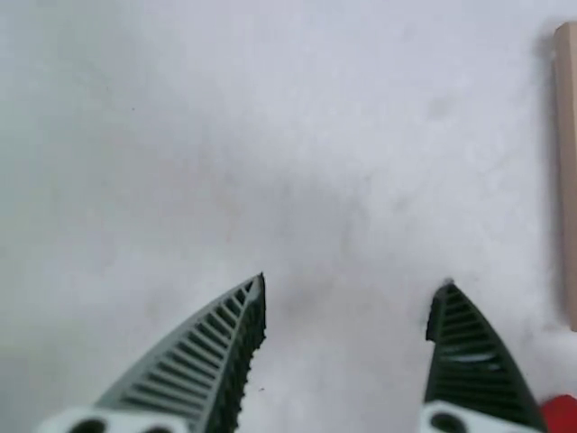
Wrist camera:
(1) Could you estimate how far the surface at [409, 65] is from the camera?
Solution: 153 millimetres, roughly.
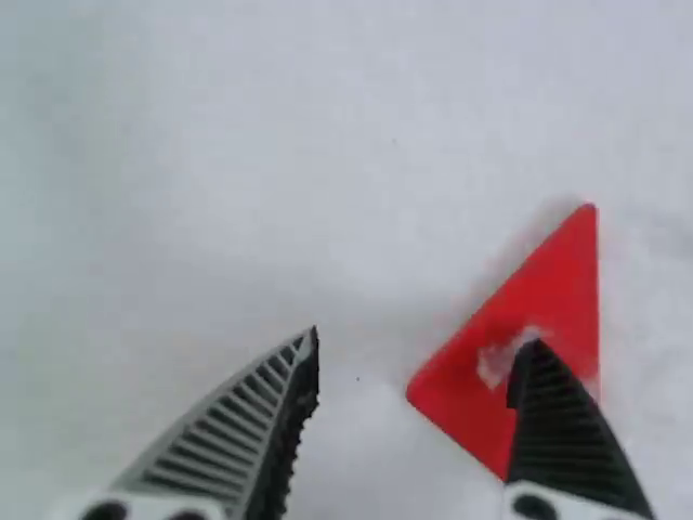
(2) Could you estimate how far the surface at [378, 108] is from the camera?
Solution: 118 millimetres, roughly.
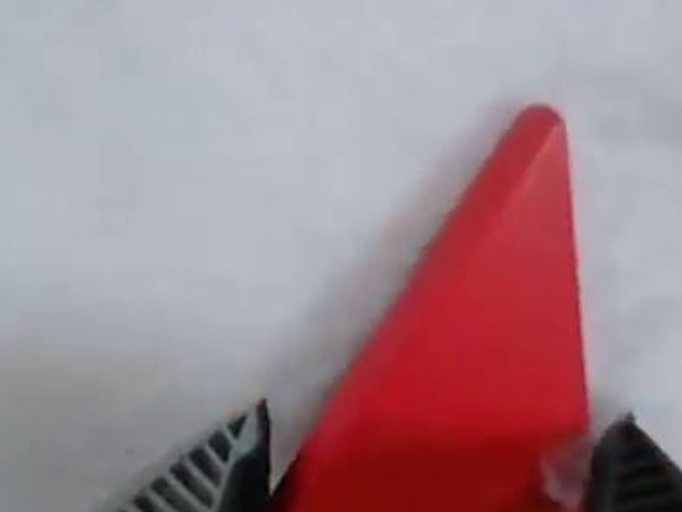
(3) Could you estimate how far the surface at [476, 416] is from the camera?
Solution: 119 millimetres, roughly.
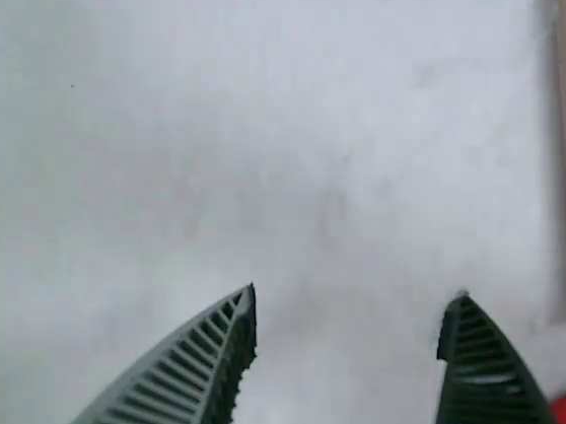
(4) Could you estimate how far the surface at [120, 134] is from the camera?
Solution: 153 millimetres, roughly.
